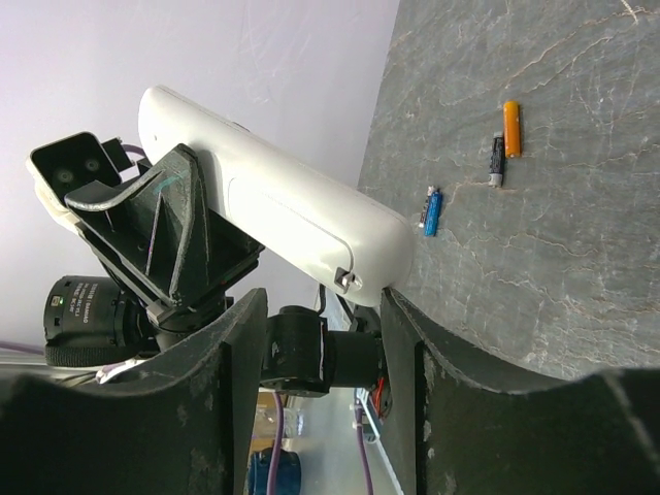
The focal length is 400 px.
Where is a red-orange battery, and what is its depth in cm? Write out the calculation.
Pixel: (512, 110)
Opposite edges: (511, 101), (513, 157)
Apparent size = √((513 - 511)² + (157 - 101)²) = 56 px
Actual size ≈ 4.3 cm
Distance from the camera = focal length · actual size / apparent size = 400 · 4.3 / 56 = 30.7 cm
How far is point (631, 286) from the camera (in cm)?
20.6
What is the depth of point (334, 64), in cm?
62.2
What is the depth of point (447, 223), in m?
0.38
